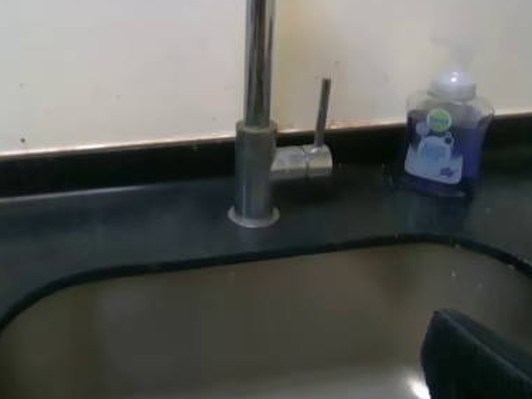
Query: Would a robot that believes the faucet is further left than the soap bottle located at (450, 115) in this view be mistaken?
1) yes
2) no
Result: 2) no
Query: Scanning the image like a line of Arabic text, which would you come to first, the faucet or the soap bottle located at (450, 115)?
1) the soap bottle
2) the faucet
Result: 1) the soap bottle
